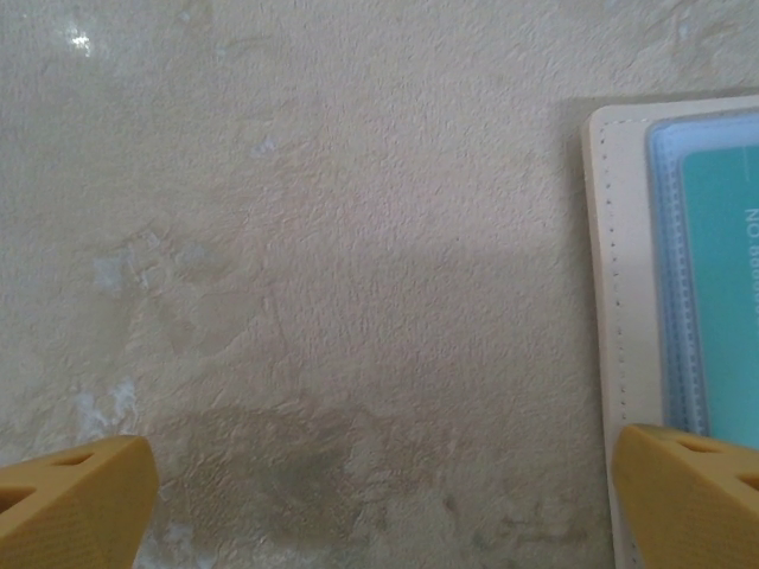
Side offset from my fingertips to the teal card (centimeters)? right 6.9 cm
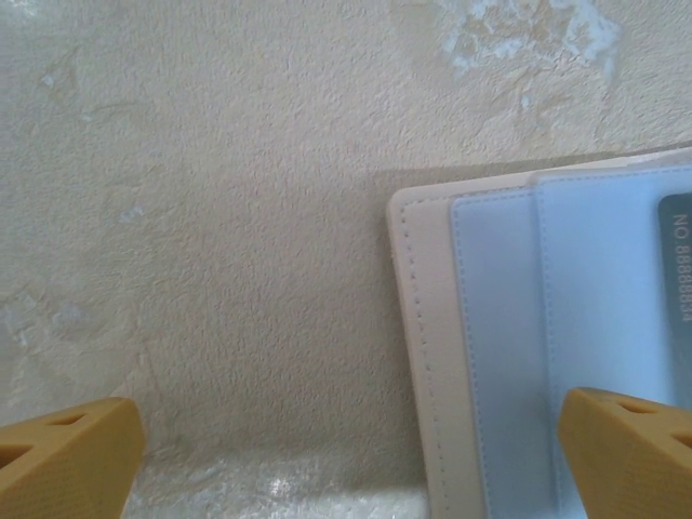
Side offset from my fingertips to the card holder at pixel (560, 276) (centimeters)? right 4.9 cm
